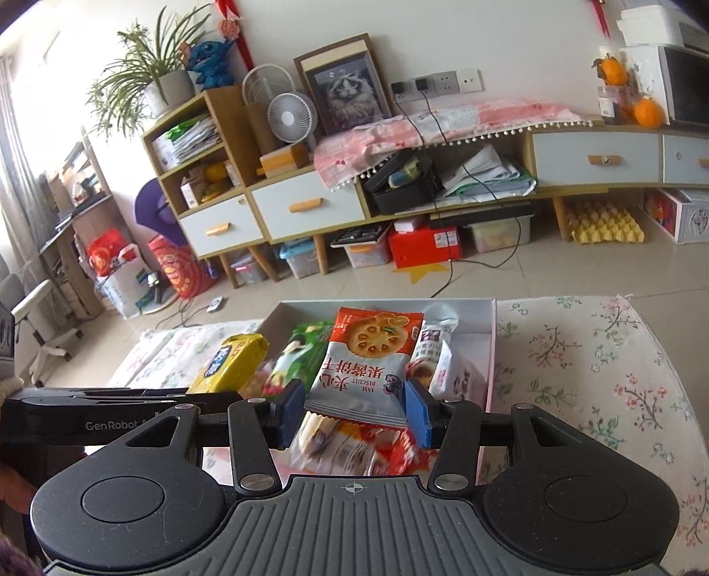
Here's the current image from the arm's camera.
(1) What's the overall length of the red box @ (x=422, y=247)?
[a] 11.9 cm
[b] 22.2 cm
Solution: b
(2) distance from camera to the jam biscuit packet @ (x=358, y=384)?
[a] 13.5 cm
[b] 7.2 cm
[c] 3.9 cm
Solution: a
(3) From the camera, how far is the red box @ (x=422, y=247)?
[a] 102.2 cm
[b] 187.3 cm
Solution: a
